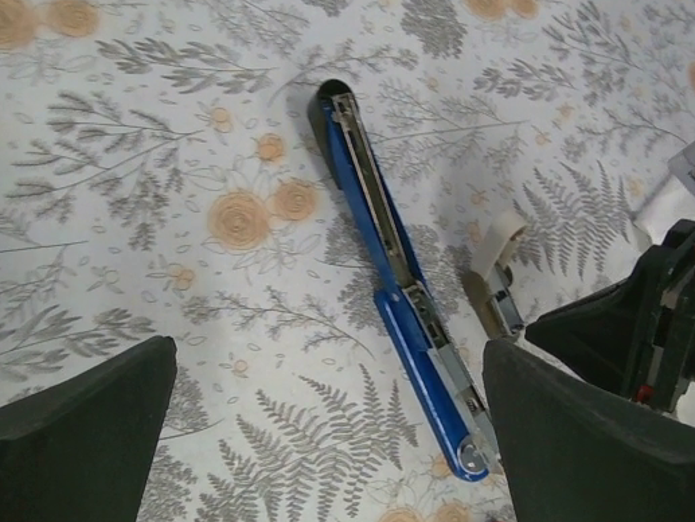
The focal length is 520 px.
At what distance from the camera does the surface at <105, 199> appear? Measure in centimeters. Answer in JSON. Answer: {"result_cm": 31.2}
At what distance from the camera does the surface at <313, 155> appear? Measure in centimeters. Answer in JSON. Answer: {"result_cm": 36.7}
At what distance from the camera does the surface at <399, 123> appear? Measure in centimeters. Answer in JSON. Answer: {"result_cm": 39.6}
At what distance from the camera does the surface at <104, 108> appear? Measure in centimeters. Answer in JSON. Answer: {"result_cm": 32.0}
At what distance from the camera does the surface at <195, 109> appear? Measure in centimeters. Answer in JSON. Answer: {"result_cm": 34.0}
At what distance from the camera does the surface at <473, 409> appear? Measure in centimeters. Answer in JSON. Answer: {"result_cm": 33.9}
